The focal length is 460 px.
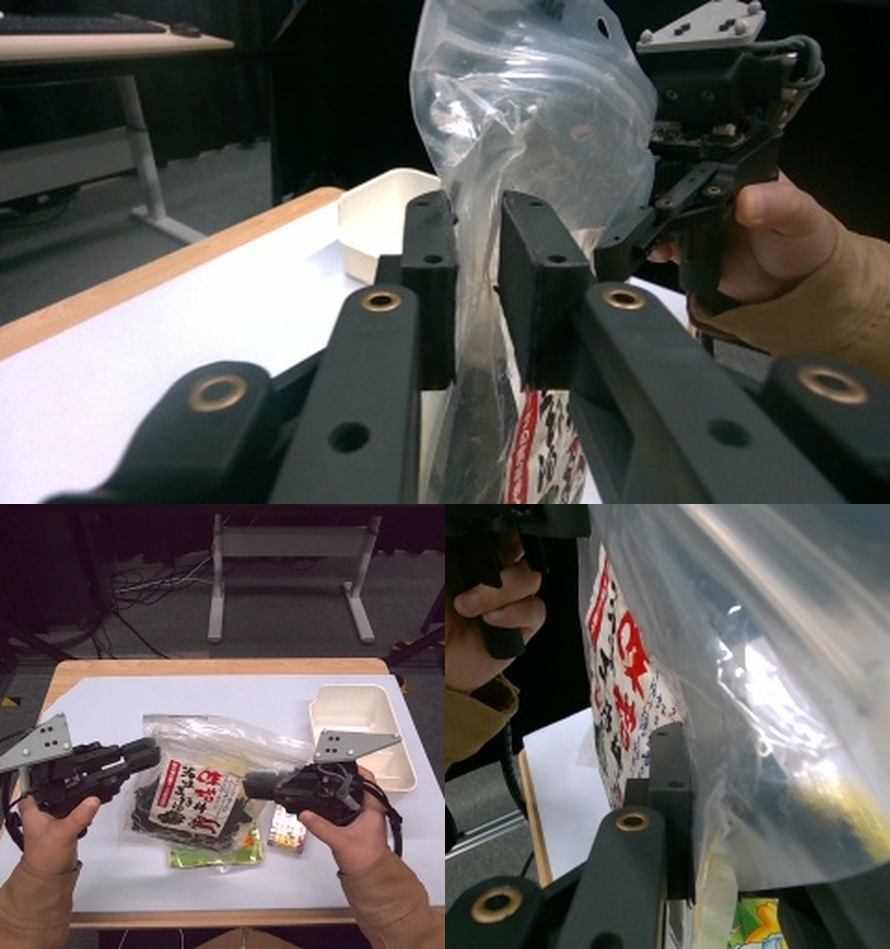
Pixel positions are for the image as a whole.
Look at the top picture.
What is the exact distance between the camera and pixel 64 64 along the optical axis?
103.5 centimetres

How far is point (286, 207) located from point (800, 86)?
2.062 feet

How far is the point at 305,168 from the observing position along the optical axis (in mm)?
1566

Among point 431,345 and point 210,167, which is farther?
point 210,167

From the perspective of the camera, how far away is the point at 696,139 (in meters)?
0.25

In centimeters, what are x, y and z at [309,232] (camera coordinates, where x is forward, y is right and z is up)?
(60.3, -17.9, 2.7)

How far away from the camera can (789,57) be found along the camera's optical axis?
0.761ft

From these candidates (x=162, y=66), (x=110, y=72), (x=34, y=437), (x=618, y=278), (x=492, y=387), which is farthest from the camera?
(x=162, y=66)

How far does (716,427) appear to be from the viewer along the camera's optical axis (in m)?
0.05

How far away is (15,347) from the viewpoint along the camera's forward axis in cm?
39.2

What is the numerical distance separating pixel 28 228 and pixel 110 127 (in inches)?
18.92

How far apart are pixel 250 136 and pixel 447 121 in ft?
8.97

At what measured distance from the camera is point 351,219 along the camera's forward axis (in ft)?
1.71

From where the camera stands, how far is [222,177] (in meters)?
2.31

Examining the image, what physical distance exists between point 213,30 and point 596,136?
65.35 inches

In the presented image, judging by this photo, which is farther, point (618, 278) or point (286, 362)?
point (286, 362)

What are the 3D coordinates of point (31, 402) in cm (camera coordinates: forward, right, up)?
(34.0, -31.0, -11.2)

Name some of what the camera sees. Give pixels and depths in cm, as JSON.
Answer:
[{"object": "bag", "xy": [529, 137], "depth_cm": 13.2}]
